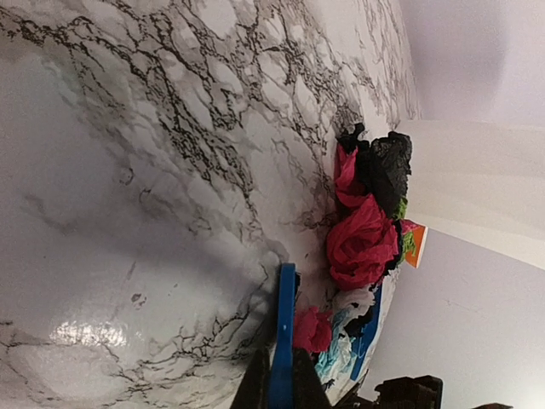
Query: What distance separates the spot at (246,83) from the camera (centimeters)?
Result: 13 centimeters.
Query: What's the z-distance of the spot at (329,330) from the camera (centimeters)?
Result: 25 centimeters.
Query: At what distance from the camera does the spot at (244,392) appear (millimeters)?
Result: About 66 millimeters from the camera.
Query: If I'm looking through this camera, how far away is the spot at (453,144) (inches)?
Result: I'd estimate 13 inches.
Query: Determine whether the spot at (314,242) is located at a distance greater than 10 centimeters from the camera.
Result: Yes.
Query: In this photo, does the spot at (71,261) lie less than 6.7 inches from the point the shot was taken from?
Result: Yes.
